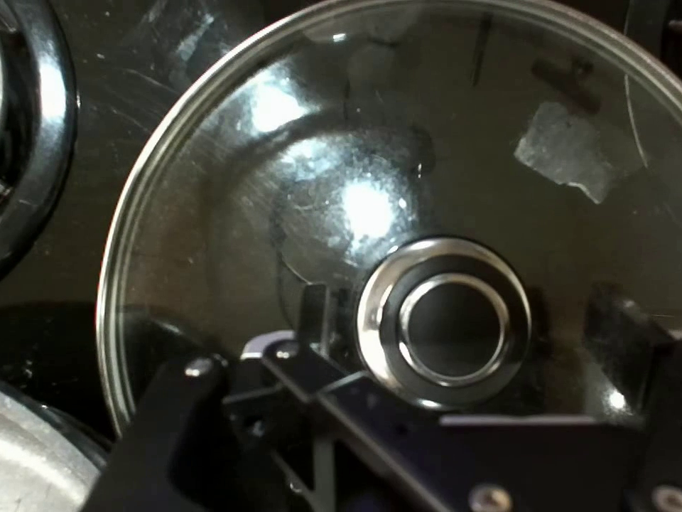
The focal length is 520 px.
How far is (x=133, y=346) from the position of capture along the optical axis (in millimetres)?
215

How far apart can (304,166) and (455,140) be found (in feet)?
0.208

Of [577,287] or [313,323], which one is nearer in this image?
[313,323]

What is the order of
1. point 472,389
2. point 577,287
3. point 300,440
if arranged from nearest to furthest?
point 300,440, point 472,389, point 577,287

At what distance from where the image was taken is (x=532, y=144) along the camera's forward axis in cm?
21.2

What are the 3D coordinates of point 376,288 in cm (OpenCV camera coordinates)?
(1.3, 1.2, 19.0)

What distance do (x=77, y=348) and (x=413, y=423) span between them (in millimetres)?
180

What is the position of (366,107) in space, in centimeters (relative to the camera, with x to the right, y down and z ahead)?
(1.1, -6.2, 21.6)

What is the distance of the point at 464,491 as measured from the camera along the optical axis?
69 mm

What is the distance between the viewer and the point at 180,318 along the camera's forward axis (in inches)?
8.54

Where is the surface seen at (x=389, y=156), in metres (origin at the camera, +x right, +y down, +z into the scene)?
(0.020, -0.041, 0.215)

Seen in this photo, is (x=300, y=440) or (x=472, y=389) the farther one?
(x=472, y=389)

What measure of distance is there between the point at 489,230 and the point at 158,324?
14.1 centimetres

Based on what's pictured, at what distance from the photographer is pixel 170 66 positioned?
0.224 meters

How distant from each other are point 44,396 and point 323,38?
0.186 meters

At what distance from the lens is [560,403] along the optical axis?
0.675 ft

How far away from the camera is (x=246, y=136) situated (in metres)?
0.217

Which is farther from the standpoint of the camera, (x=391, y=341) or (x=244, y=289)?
(x=244, y=289)

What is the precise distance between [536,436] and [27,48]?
0.788ft

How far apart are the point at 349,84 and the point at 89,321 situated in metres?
0.146

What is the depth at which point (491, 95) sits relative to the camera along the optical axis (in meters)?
0.213

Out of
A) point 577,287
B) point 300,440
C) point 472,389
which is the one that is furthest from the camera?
point 577,287

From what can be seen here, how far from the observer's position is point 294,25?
8.28 inches
